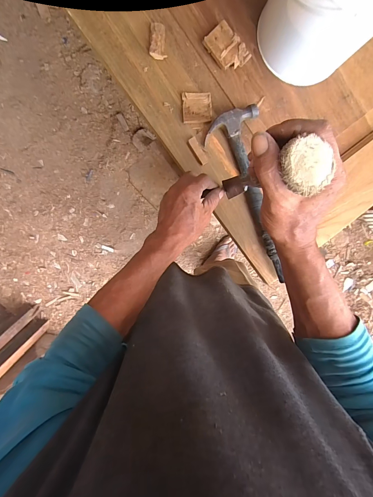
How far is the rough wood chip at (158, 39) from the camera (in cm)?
46.4
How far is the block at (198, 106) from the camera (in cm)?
48.2
